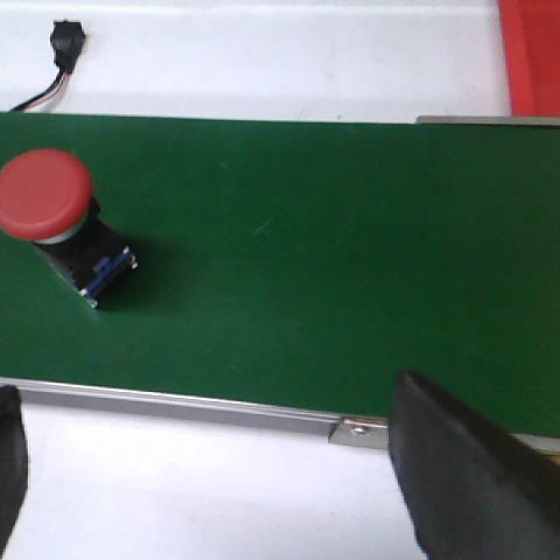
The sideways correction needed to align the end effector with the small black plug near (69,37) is 0.10 metres to the left.
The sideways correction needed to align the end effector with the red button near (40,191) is 0.06 metres to the left.
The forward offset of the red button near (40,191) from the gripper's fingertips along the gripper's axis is 0.10 metres.
